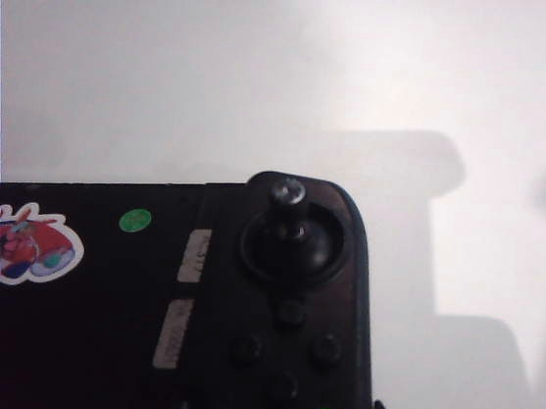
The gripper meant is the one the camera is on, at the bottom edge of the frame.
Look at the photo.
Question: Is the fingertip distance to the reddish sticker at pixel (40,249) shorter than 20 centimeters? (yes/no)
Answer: yes

